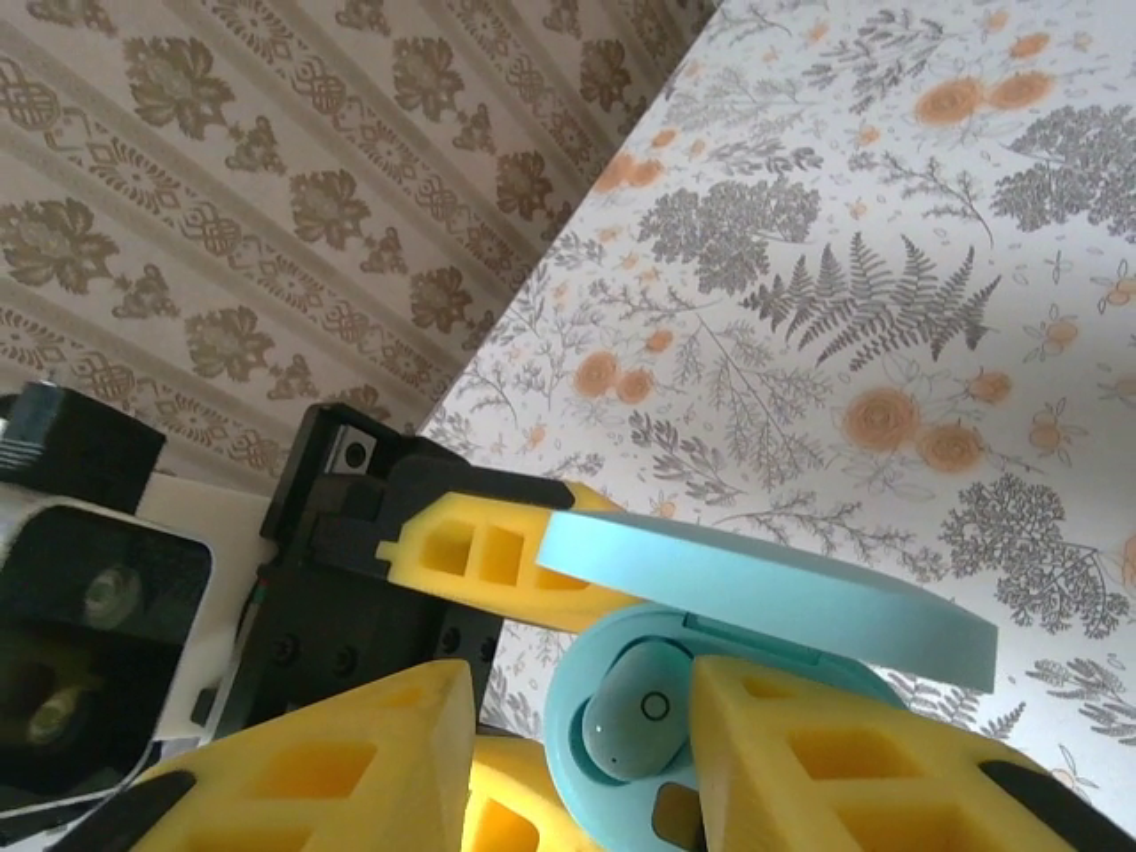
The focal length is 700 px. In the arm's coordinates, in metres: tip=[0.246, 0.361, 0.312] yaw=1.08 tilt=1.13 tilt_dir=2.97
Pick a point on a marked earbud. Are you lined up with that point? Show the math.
Marked earbud: at (639, 710)
Where the gripper would land if it went straight down: (642, 710)
Gap right in the picture ≈ -0.001 m
Gap up in the picture ≈ 0.000 m
Picture right, in the arm's axes = (cos(yaw), sin(yaw)) = (cos(1.08), sin(1.08)) = (0.471, 0.882)
Picture up, in the arm's axes = (-sin(yaw), cos(yaw)) = (-0.882, 0.471)
Move = gap right × picture right + gap up × picture up = -0.001 × (0.471, 0.882) + 0.000 × (-0.882, 0.471) = (0.000, -0.001) m
Goal = tip + move = (0.246, 0.361) + (0.000, -0.001) = (0.246, 0.360) m
Length of the move = √(0.000² + (-0.001)²) = 0.001 m
Lined up (within 0.02 m)? 0.001 < 0.02, so yes
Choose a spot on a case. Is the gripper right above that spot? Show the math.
Case: at (586, 746)
Where the gripper would land if it went straight down: (642, 710)
Gap right in the picture ≈ -0.011 m
Gap up in the picture ≈ -0.003 m
Picture right, in the arm's axes = (cos(yaw), sin(yaw)) = (cos(1.08), sin(1.08)) = (0.471, 0.882)
Picture up, in the arm's axes = (-sin(yaw), cos(yaw)) = (-0.882, 0.471)
Move = gap right × picture right + gap up × picture up = -0.011 × (0.471, 0.882) + (-0.003) × (-0.882, 0.471) = (-0.003, -0.011) m
Goal = tip + move = (0.246, 0.361) + (-0.003, -0.011) = (0.243, 0.350) m
Length of the move = √((-0.003)² + (-0.011)²) = 0.011 m
Lined up (within 0.02 m)? 0.011 < 0.02, so yes
